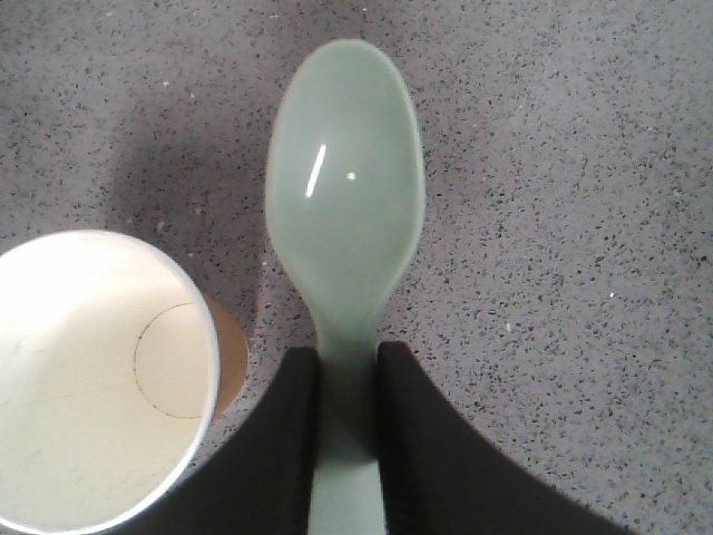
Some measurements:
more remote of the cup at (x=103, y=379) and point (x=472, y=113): point (x=472, y=113)
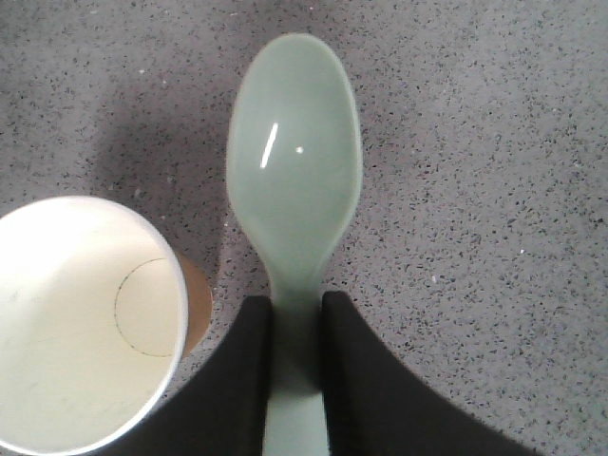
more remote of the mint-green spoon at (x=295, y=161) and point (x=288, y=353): the mint-green spoon at (x=295, y=161)
